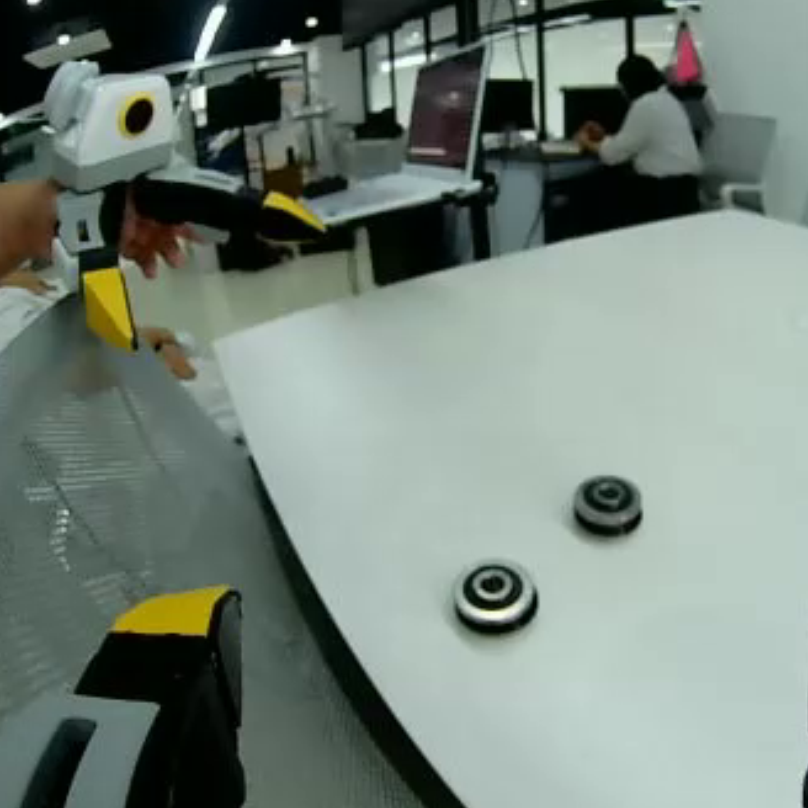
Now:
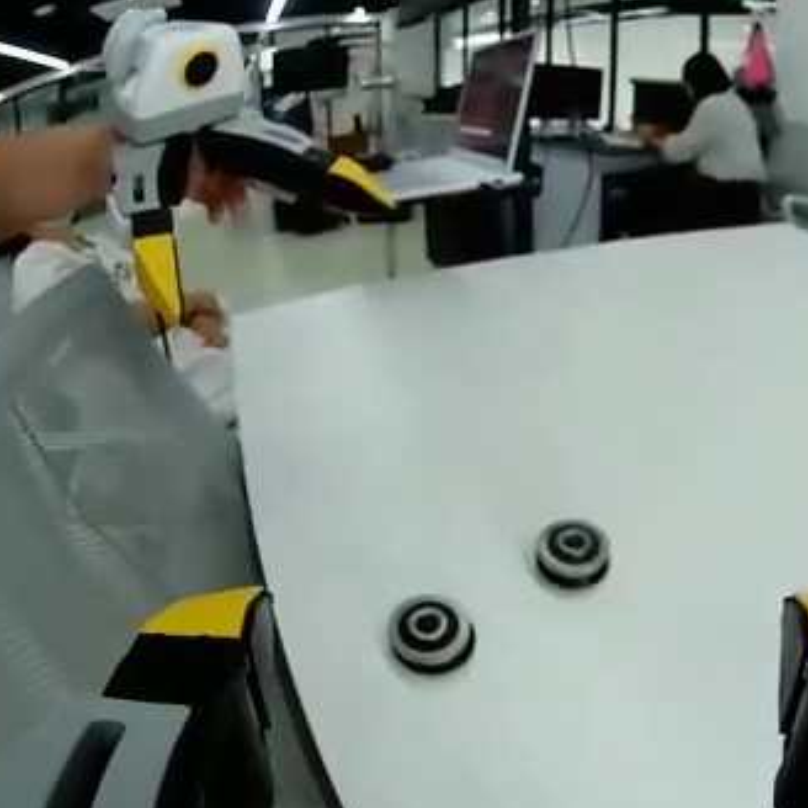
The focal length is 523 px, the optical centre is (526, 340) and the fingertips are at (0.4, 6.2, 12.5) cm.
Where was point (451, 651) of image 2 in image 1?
[518, 609]
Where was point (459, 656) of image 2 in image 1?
[526, 614]
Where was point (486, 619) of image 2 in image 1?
[542, 576]
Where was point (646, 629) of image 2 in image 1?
[689, 566]
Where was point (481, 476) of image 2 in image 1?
[502, 451]
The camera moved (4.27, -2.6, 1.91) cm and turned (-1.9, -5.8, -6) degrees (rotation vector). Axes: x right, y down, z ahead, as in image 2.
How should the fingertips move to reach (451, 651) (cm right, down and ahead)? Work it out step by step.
Same point in image 1: (518, 609)
Lens distortion: too large to triangulate
Depth by eye ≈ 21.8 cm
Right of the camera ≈ -3.6 cm
Down from the camera ≈ 15.0 cm
Offset = (right, down, depth) − fingertips = (-3.6, 15.0, 21.8) − (0.4, 6.2, 12.5) = (-4.0, 8.8, 9.3) cm
Between the fingers? no
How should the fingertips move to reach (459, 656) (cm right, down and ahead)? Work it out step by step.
Same point in image 1: (526, 614)
Lens distortion: too large to triangulate
Depth by eye ≈ 22.2 cm
Right of the camera ≈ -3.3 cm
Down from the camera ≈ 15.5 cm
Offset = (right, down, depth) − fingertips = (-3.3, 15.5, 22.2) − (0.4, 6.2, 12.5) = (-3.7, 9.3, 9.7) cm
Between the fingers? no
